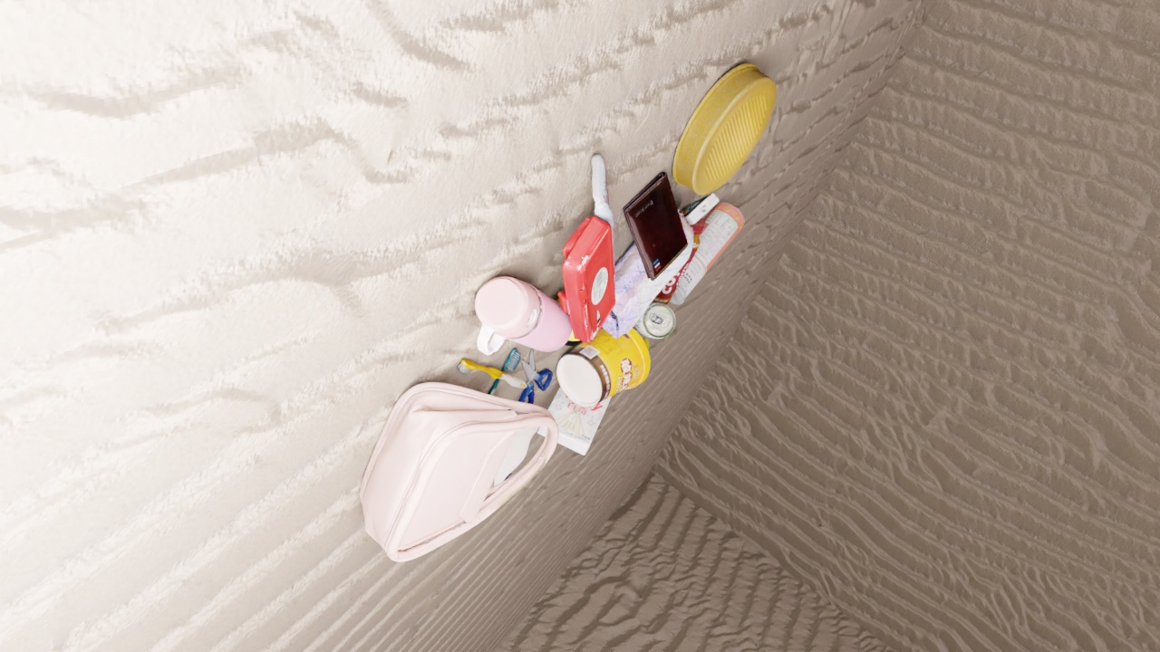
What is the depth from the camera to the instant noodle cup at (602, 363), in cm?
133.5
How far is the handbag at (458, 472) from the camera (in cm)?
93.4
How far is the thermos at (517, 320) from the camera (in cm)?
93.9
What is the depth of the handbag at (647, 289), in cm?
127.3
